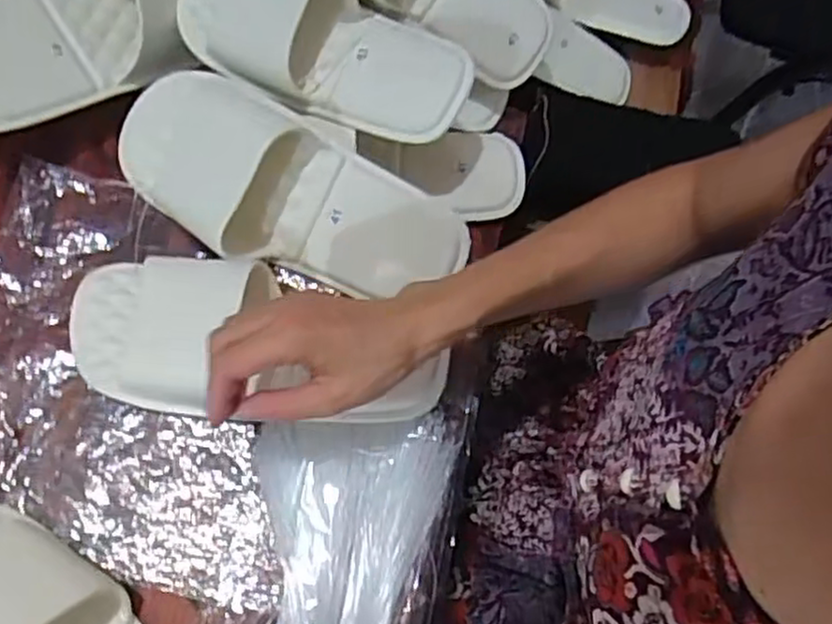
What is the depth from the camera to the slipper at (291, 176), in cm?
51.0
